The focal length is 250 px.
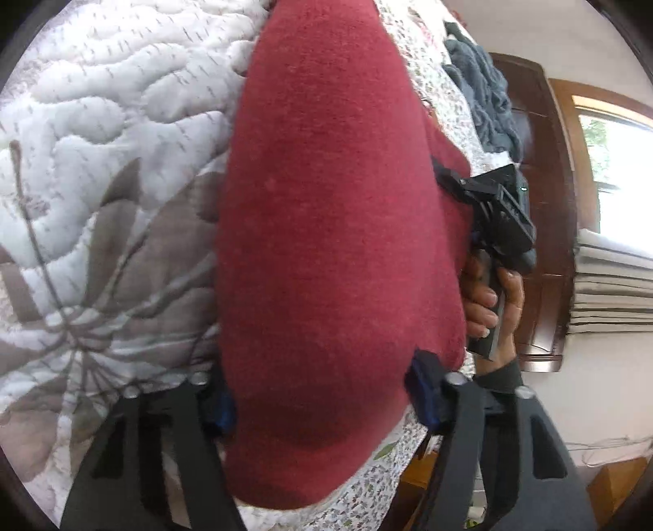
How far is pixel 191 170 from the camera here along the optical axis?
0.070 m

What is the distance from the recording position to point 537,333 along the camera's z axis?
0.857m

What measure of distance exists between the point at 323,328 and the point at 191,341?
0.050m

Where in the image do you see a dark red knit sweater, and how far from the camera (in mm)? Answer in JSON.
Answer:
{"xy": [335, 229], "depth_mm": 69}

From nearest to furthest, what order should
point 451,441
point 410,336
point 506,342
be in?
1. point 451,441
2. point 410,336
3. point 506,342

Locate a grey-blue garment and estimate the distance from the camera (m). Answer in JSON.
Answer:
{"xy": [482, 90], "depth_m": 0.531}

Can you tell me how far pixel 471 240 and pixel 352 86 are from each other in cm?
20.5

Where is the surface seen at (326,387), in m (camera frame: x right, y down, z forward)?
(0.000, 0.038, 0.074)

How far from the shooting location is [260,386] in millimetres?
73

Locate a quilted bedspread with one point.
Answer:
(114,135)

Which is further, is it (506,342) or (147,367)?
(506,342)

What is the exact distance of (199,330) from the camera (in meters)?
0.082

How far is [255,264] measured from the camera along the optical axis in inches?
2.77

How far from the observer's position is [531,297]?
87.8 cm

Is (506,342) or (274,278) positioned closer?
(274,278)

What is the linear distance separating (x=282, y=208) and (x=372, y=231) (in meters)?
0.028

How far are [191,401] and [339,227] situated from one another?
0.232 ft

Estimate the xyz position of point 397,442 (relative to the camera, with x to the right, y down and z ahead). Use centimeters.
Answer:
(9.4, 23.5, 27.3)

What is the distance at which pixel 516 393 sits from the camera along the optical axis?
0.205ft

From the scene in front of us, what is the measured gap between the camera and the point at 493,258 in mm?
221
